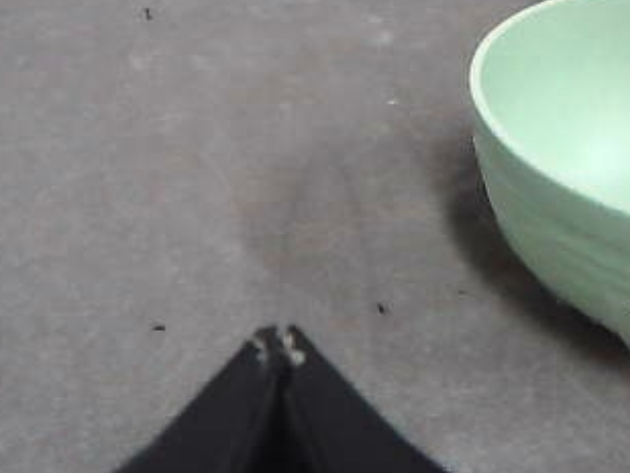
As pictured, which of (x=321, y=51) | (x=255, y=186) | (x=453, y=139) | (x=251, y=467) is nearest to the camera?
(x=251, y=467)

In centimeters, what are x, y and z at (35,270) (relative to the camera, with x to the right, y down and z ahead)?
(-10.0, 1.2, 33.0)

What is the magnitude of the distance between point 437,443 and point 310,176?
13.7 cm

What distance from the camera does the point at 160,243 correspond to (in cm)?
34.0

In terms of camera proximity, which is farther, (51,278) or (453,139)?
(453,139)

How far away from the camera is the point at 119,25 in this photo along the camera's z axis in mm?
487

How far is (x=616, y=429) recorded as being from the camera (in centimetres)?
27.0

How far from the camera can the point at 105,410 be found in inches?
10.94

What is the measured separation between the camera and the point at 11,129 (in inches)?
15.94

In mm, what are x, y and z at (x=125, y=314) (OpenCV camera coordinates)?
(-64, 26, 311)

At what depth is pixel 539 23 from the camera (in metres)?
0.311

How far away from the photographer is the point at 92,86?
0.434 m

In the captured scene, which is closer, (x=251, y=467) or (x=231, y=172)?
(x=251, y=467)

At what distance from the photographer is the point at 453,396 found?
0.280m

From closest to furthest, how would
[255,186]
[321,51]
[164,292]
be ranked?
1. [164,292]
2. [255,186]
3. [321,51]

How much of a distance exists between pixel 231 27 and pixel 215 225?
0.171m

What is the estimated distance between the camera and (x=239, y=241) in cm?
33.9

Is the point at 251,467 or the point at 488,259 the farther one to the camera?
the point at 488,259

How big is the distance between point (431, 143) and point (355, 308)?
10.6cm

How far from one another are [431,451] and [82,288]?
0.436ft

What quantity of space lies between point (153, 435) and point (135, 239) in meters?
0.092

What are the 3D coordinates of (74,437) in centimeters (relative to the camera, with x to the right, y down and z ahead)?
(-7.0, 5.8, 27.0)

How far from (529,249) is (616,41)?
0.327ft
